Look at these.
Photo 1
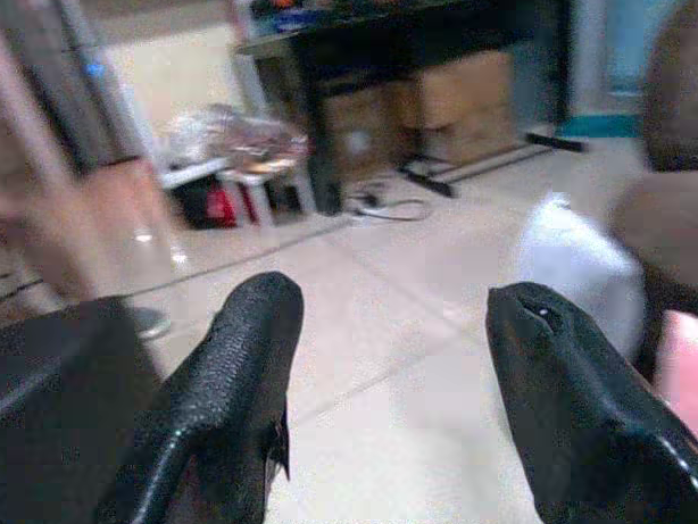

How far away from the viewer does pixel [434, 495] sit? 75.4 cm.
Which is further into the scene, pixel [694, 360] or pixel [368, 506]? Pixel [368, 506].
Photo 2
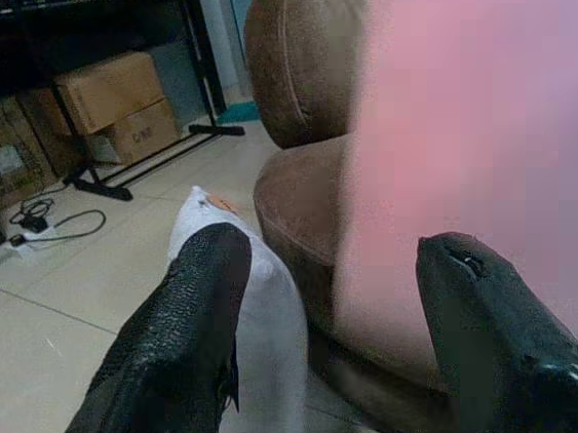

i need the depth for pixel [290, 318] 47.1 cm.
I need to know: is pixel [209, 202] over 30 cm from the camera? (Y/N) Y.
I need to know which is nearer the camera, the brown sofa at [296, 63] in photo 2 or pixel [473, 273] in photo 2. Pixel [473, 273] in photo 2.
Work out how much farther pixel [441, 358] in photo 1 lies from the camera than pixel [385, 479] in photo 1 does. 22.1 cm.
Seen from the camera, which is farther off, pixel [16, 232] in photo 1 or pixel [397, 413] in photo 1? Pixel [16, 232] in photo 1.
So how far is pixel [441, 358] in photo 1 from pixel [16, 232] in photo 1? 104.5 cm.
